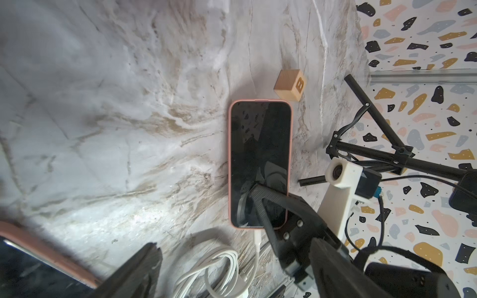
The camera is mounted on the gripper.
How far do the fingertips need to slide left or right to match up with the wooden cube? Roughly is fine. 7 centimeters right
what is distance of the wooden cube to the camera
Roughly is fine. 23 centimeters
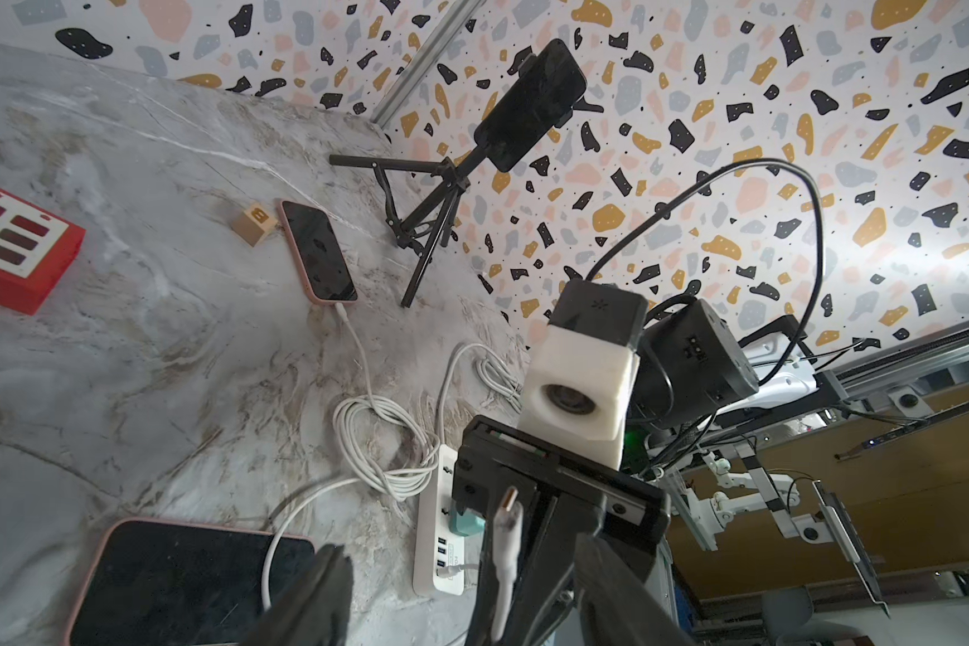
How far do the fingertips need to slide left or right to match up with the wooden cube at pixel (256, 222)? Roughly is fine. 23 centimeters left
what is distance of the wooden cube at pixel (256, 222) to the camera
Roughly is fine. 42 centimeters
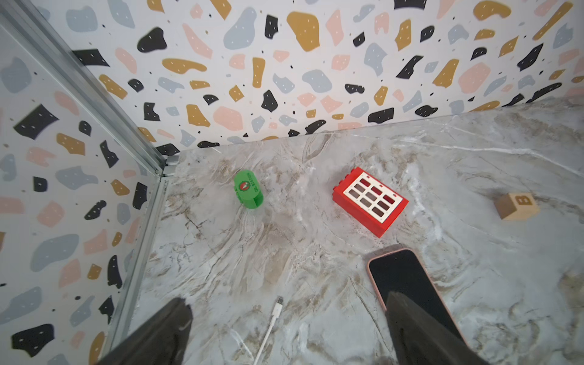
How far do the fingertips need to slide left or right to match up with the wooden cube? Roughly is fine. 33 centimeters right
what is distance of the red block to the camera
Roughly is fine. 32 centimeters
